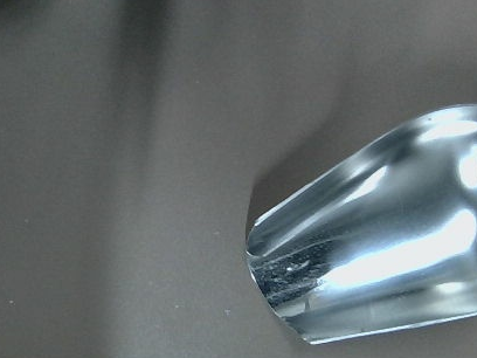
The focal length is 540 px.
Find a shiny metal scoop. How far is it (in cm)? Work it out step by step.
Pixel: (439, 226)
Edges: (388, 133), (435, 322)
Size in pixels = sqrt((435 - 388)^2 + (322 - 133)^2) = 195 px
Physical size: about 9.4 cm
Depth = focal length * physical size / size in pixels = 540 * 9.4 / 195 = 26.0 cm
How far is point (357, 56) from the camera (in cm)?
26.5
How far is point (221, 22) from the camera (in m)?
0.262
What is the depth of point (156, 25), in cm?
26.2
